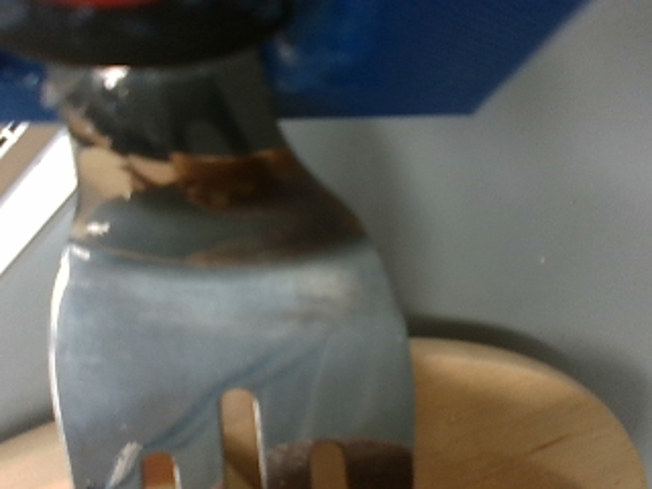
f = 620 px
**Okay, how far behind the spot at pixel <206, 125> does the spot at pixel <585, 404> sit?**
about 2.0 inches

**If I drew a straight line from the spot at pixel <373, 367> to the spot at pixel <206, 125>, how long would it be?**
about 1.6 inches

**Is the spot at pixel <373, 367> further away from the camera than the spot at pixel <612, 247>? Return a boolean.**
false

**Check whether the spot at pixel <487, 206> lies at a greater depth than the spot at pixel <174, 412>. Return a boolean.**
true

